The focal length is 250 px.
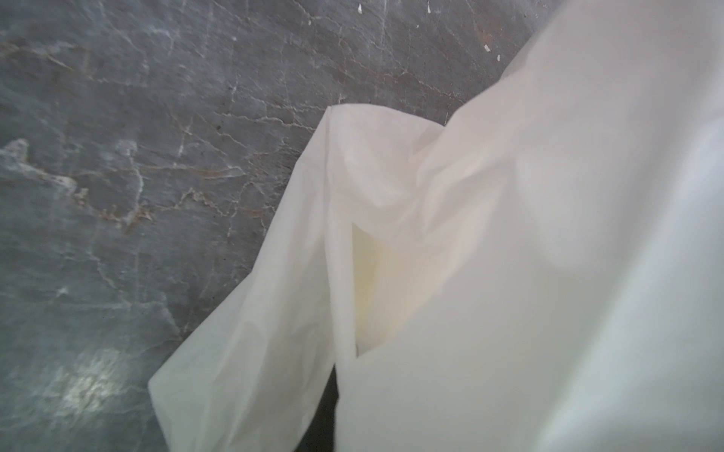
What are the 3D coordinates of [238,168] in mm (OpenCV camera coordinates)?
(-51, -18, 105)

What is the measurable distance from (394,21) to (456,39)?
0.052 metres

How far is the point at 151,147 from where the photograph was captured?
0.299 feet

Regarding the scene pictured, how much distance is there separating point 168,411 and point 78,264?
5.6 cm

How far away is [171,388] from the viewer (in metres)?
0.091

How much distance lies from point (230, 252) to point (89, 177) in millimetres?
48

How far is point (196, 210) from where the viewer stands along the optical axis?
0.318 ft

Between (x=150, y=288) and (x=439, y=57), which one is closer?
(x=150, y=288)

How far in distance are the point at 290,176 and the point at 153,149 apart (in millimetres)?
49

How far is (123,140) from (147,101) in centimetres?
1.6

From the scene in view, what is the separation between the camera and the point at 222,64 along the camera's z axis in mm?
103

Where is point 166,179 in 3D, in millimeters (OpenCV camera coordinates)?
(-72, -12, 93)

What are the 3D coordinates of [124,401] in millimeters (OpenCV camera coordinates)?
(-80, 59, 85)

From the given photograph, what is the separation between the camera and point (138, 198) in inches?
3.50

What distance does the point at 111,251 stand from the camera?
85mm

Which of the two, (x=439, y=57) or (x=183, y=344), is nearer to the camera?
(x=183, y=344)

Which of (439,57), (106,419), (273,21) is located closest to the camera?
(106,419)

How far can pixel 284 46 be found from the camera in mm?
115

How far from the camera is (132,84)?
0.291 feet

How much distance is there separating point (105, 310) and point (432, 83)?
0.184 meters

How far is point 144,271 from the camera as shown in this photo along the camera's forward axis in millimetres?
89

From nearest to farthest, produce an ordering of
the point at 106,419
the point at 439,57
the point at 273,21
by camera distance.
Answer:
1. the point at 106,419
2. the point at 273,21
3. the point at 439,57

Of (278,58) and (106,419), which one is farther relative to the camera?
(278,58)
